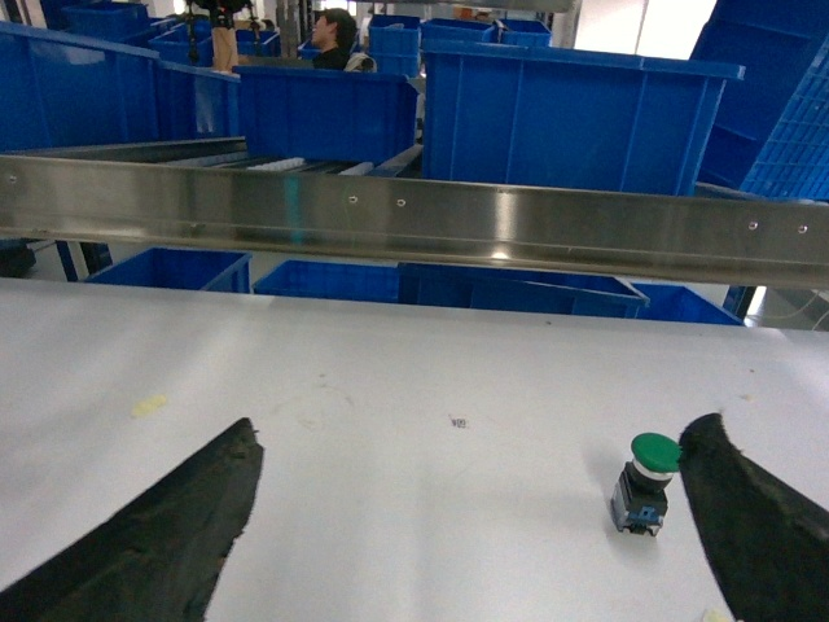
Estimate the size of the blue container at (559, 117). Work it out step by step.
Real size ≈ 31.8 cm
Endpoints: (426, 109), (710, 128)
Size in the image = sqrt((710 - 426)^2 + (128 - 109)^2) = 285 px
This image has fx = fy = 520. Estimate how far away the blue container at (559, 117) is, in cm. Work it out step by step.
Distance = focal length * real size / size in the image = 520 * 31.8 / 285 = 58.0 cm
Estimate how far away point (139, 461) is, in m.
0.437
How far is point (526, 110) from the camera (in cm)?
57.4
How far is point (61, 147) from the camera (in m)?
0.776
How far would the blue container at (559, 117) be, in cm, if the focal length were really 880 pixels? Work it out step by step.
Distance = focal length * real size / size in the image = 880 * 31.8 / 285 = 98.2 cm
